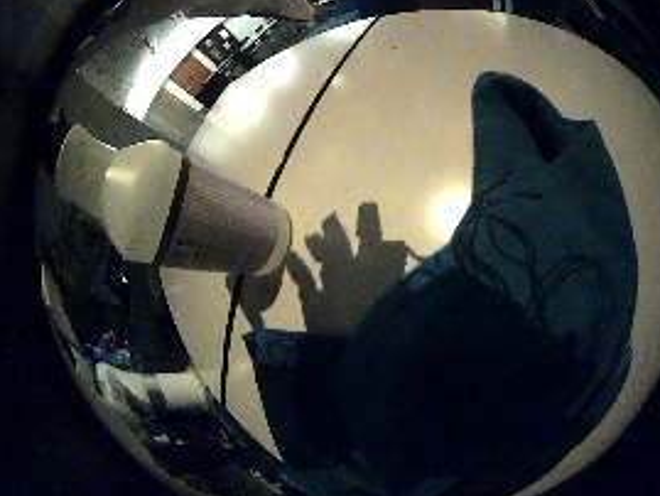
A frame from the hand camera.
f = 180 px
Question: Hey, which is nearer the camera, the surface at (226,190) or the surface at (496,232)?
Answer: Looks like the surface at (496,232).

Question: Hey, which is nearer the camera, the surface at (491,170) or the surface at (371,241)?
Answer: Looks like the surface at (491,170).

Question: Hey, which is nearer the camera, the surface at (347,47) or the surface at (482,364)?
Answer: Looks like the surface at (482,364).

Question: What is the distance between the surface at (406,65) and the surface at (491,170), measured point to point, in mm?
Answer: Looks like 198 millimetres.

